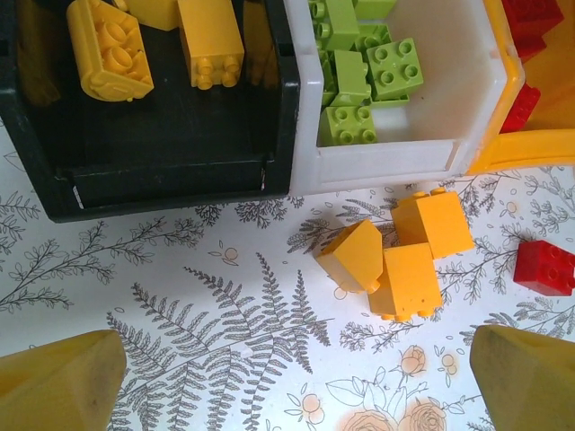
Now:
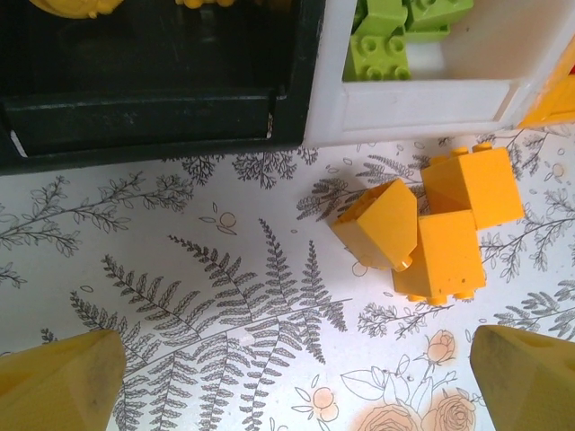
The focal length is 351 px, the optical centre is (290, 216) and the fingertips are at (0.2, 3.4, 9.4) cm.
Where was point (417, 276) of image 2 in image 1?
[385, 297]
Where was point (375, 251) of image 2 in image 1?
[349, 277]
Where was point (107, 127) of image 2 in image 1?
[142, 186]
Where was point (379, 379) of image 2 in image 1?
[359, 387]
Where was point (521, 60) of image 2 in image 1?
[461, 124]
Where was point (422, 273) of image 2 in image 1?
[389, 295]
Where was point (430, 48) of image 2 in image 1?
[396, 112]
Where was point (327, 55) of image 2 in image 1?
[303, 129]
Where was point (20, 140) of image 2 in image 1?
[80, 196]
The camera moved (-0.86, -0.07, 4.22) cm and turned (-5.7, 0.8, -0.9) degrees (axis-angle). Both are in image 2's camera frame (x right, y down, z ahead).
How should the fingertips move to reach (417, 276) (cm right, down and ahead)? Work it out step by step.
Match in image 1: (385, 297)
Lens distortion: small
With the camera's turn undone = (385, 297) rotated by (5.7, -0.8, 0.9) degrees = (377, 262)
Shift in x = 377 − 417 = -40 px
Pixels from centre = 377 − 290 = 87 px
Depth = (focal length × move right − pixels from centre × move ahead) / shift = (351 × (-0.86) − 87 × 4.22) / (-40) = (-301.86 − 367.14) / (-40) = -669 / (-40) = 16.7 cm
Right of the camera = (x − centre x) × depth / focal length = (417 − 290) × 16.7 / 351 = 6.0 cm
Down from the camera = (y − centre y) × depth / focal length = (276 − 216) × 16.7 / 351 = 2.9 cm
From the fingertips = (right, down, depth) − fingertips = (6.0, 2.9, 16.7) − (0.2, 3.4, 9.4) = (5.8, -0.5, 7.3) cm
Between the fingers? no
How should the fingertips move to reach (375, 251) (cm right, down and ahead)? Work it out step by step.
Match in image 1: (349, 277)
Lens distortion: small
With the camera's turn undone = (349, 277) rotated by (5.7, -0.8, 0.9) degrees = (343, 242)
Shift in x = 343 − 375 = -32 px
Pixels from centre = 343 − 290 = 53 px
Depth = (focal length × move right − pixels from centre × move ahead) / shift = (351 × (-0.86) − 53 × 4.22) / (-32) = (-301.86 − 223.66) / (-32) = -525.52 / (-32) = 16.4 cm
Right of the camera = (x − centre x) × depth / focal length = (375 − 290) × 16.4 / 351 = 4.0 cm
Down from the camera = (y − centre y) × depth / focal length = (251 − 216) × 16.4 / 351 = 1.6 cm
From the fingertips = (right, down, depth) − fingertips = (4.0, 1.6, 16.4) − (0.2, 3.4, 9.4) = (3.8, -1.8, 7.0) cm
Between the fingers? no
